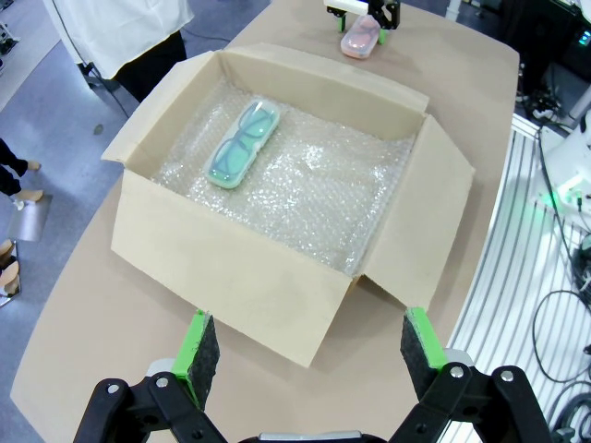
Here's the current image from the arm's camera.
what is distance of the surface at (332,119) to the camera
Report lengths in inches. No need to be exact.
21 in.
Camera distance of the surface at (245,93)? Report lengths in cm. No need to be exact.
It's roughly 56 cm from the lens.
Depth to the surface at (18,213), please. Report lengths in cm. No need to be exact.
I'd say 162 cm.
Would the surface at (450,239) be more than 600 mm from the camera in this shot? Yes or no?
no
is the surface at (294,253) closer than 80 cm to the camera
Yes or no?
yes
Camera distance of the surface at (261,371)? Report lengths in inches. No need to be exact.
Roughly 16 in.
